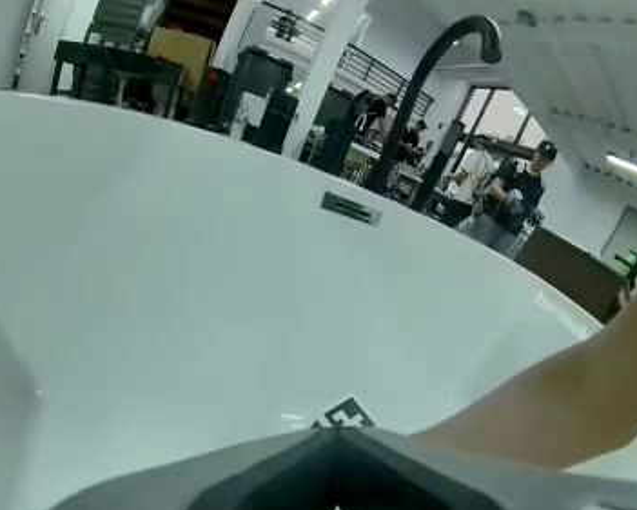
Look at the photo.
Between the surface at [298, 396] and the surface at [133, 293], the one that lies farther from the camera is the surface at [298, 396].
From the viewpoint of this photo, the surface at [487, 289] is 24.9 inches away.
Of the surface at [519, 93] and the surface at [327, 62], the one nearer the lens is the surface at [327, 62].
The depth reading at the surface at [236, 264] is 16.6 inches.
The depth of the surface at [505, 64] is 111.1 inches.
